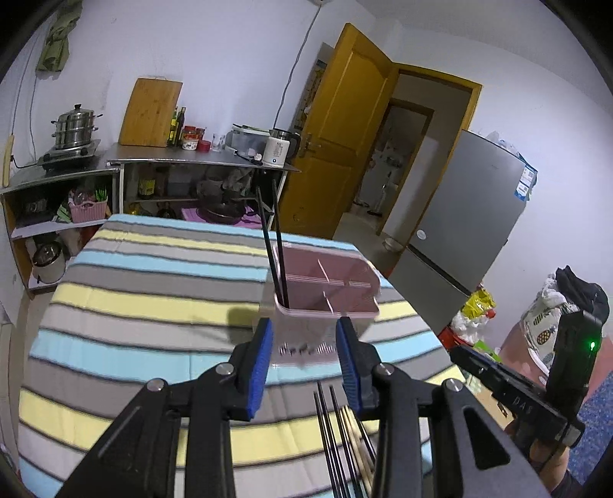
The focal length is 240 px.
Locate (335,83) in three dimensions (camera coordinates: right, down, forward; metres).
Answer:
(0.230, -1.273, 1.307)

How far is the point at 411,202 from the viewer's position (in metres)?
2.824

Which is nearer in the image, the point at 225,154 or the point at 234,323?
the point at 234,323

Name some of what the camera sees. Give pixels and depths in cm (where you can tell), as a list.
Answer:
- electric kettle (278,151): 131.7 cm
- wooden cutting board (151,113): 97.4 cm
- steel counter (199,161): 103.9 cm
- striped tablecloth (146,303): 30.1 cm
- grey fridge (467,230): 100.5 cm
- steamer pot (75,128)

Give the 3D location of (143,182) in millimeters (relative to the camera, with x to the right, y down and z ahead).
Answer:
(-964, -491, 1129)

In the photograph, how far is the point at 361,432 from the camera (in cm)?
24.8

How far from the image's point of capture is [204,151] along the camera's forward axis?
1263 mm

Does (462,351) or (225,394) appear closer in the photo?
(225,394)

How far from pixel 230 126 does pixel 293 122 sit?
1.828ft

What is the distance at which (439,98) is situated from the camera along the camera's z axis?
211.9 cm

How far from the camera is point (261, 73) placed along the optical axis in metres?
1.268

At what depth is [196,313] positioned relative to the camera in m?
0.328

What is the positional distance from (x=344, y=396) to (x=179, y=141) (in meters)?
1.567

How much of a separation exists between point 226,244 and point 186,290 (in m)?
0.192

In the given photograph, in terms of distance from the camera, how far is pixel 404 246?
2.956 meters

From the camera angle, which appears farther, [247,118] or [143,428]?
[247,118]

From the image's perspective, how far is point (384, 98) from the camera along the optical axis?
5.383 feet

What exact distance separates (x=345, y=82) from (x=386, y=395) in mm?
1889
